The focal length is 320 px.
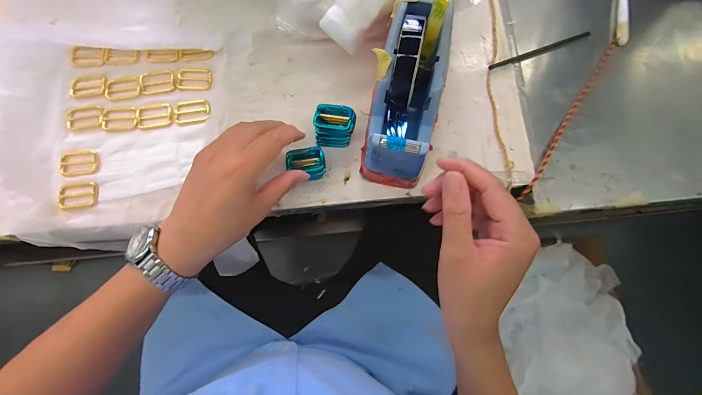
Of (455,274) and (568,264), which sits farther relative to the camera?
(568,264)

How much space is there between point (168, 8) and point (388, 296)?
1.707ft

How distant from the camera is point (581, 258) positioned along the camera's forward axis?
0.72 m

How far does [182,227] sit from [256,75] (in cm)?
22.9

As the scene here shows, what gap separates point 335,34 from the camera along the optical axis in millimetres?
357

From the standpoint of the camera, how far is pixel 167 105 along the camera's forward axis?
0.42m

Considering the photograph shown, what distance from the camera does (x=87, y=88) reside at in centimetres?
41.8

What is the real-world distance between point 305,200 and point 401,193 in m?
0.12

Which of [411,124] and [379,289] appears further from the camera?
[379,289]

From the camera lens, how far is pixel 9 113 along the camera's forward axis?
0.38m

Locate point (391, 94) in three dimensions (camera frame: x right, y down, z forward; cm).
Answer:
(4.3, -11.0, 33.8)

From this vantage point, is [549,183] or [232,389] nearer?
[232,389]

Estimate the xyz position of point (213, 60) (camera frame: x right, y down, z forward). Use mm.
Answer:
(-183, -183, 420)

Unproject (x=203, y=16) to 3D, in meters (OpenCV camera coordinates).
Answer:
(-0.204, -0.250, 0.435)

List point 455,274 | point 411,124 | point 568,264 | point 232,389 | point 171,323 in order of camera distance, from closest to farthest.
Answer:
point 455,274 → point 232,389 → point 411,124 → point 171,323 → point 568,264

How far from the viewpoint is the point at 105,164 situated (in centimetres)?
40.2

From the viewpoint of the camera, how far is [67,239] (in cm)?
39.8

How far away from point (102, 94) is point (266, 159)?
0.29 m

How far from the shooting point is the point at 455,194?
257 mm

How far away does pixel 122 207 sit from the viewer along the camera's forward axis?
1.264 ft

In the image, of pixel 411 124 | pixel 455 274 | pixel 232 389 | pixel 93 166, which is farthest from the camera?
pixel 93 166

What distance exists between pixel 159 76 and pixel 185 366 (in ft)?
1.29

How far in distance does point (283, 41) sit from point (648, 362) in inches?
89.98
